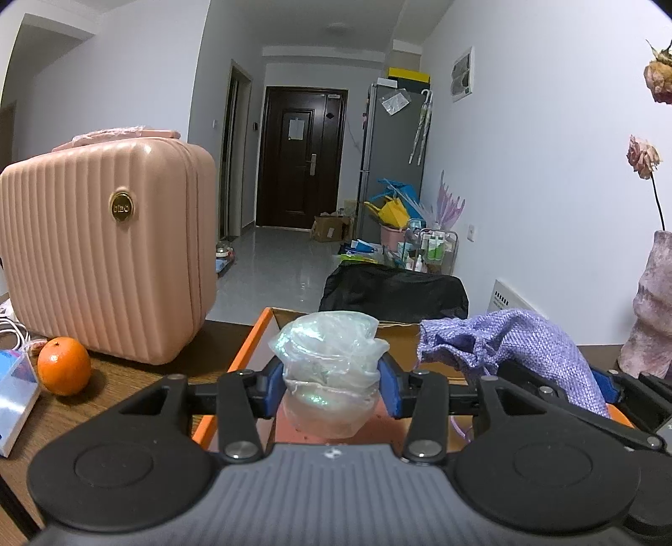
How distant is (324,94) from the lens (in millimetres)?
3891

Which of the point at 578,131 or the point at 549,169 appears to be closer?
the point at 578,131

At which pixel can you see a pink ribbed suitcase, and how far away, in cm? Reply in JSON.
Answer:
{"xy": [105, 251], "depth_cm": 23.5}

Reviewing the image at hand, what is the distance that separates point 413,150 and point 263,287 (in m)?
1.766

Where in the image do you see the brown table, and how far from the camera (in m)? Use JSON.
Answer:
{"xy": [125, 386], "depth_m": 0.259}

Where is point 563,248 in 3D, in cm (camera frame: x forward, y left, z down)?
(83.5, -75.8, -10.6)

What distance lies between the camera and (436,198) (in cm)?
223.3

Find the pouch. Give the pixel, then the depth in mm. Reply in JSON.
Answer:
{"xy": [516, 340], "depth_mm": 153}

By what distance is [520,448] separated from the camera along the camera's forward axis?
0.053 metres

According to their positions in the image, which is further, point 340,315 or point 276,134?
point 276,134

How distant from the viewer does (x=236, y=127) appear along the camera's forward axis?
10.942 ft

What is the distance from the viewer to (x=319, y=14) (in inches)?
97.28

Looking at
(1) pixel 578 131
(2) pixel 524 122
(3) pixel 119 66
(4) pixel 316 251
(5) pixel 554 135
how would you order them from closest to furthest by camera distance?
(1) pixel 578 131 → (5) pixel 554 135 → (2) pixel 524 122 → (3) pixel 119 66 → (4) pixel 316 251

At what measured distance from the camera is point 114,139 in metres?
0.259

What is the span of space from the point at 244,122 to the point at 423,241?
2835 millimetres

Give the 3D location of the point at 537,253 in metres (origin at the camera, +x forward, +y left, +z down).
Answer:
(0.994, -0.757, -0.103)

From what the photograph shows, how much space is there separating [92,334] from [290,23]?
3888 mm

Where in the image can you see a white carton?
[13,398]

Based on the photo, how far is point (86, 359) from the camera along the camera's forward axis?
0.237 meters

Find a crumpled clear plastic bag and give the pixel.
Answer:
[331, 360]

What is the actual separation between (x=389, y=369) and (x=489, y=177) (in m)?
1.592

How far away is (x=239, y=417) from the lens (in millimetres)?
74
